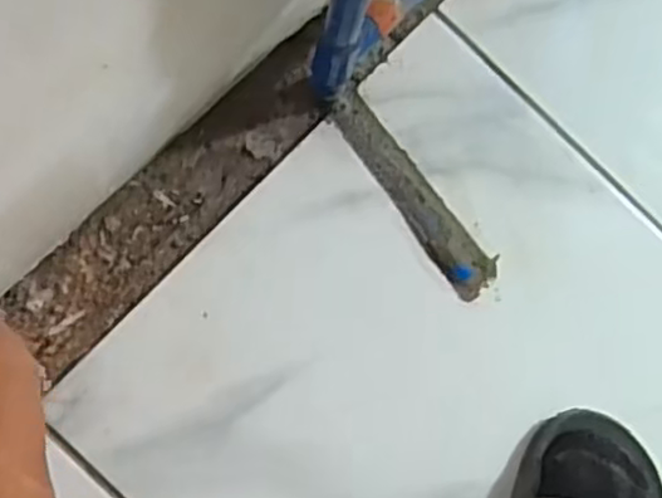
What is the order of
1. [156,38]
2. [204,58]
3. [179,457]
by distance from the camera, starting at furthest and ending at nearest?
[179,457]
[204,58]
[156,38]

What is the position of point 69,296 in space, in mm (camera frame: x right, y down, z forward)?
(-179, 32, 542)

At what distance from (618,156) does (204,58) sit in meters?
0.312

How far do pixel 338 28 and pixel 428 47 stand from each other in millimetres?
146

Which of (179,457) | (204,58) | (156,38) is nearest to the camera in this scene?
(156,38)

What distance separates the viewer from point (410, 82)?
0.575m

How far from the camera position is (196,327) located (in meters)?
0.536

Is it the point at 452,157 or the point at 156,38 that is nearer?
the point at 156,38

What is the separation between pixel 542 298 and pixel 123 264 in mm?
291

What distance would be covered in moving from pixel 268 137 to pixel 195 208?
0.072 meters

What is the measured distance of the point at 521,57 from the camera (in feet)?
1.942

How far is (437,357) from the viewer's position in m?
0.557

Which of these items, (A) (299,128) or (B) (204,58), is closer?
(B) (204,58)

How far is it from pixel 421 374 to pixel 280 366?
9.8 centimetres

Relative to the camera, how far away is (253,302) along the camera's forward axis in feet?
1.778

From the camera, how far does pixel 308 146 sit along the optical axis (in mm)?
561

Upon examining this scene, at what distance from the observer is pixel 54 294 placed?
54.0 cm

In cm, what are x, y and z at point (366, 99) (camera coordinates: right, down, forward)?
(2.4, -10.5, 56.9)

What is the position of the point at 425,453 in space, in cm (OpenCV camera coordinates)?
(6.4, 13.9, 54.7)

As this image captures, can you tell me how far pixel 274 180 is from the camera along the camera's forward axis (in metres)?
0.554

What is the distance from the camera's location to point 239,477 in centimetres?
53.0

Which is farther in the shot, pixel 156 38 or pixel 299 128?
pixel 299 128

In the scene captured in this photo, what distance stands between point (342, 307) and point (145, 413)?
150mm
